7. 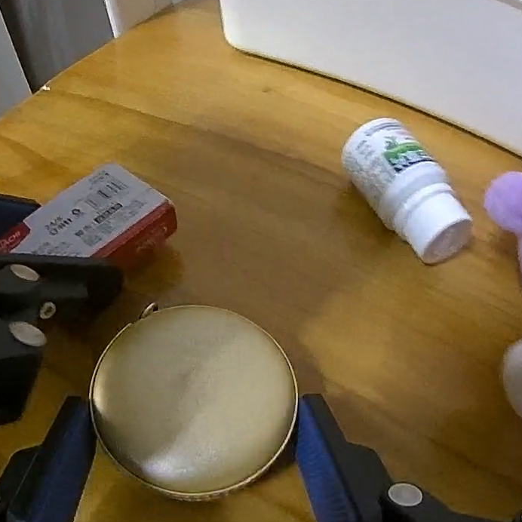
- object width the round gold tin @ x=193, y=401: 2.2 inches.
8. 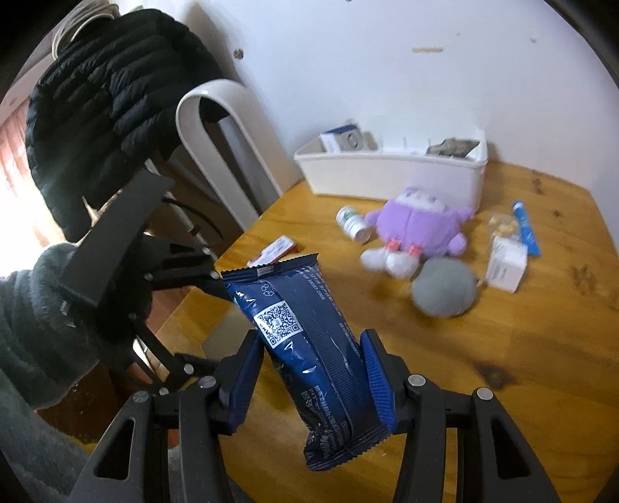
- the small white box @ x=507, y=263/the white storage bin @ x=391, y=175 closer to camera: The small white box.
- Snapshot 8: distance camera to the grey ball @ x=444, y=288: 7.8 inches.
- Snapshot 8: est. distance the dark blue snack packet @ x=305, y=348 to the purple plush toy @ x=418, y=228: 7.0 inches.
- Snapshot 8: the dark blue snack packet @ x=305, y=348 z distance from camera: 3.9 inches.
